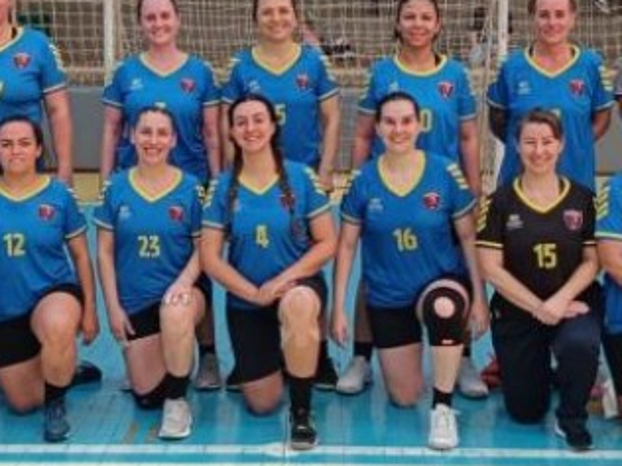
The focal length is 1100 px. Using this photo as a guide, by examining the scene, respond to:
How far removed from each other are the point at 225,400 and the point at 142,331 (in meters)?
0.49

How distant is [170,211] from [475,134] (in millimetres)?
1302

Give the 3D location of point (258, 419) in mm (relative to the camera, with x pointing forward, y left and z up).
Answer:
(4313, 202, -719)

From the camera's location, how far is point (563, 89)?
4475 millimetres

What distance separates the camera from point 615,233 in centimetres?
400

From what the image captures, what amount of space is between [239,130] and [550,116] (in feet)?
3.74

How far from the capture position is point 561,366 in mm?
4031

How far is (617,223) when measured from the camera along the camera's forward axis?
4.01 m

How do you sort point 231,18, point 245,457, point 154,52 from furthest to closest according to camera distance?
1. point 231,18
2. point 154,52
3. point 245,457

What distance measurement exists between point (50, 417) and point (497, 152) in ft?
17.8

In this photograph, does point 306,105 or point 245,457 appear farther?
point 306,105

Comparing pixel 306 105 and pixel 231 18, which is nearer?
pixel 306 105

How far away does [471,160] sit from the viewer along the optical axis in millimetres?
4651

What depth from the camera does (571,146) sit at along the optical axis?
4.55 meters

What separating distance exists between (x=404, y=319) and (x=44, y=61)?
181 centimetres

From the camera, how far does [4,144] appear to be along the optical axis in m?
4.08

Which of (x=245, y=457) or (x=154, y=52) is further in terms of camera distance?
(x=154, y=52)

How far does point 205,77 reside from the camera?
469 cm

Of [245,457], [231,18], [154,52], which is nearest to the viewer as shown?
[245,457]

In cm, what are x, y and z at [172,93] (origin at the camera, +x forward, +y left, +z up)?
(462, 58, 59)

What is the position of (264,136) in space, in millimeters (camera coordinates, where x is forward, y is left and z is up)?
(4132, 174, 363)

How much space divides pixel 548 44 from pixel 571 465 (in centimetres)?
166

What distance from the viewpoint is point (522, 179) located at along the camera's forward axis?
4.16 meters
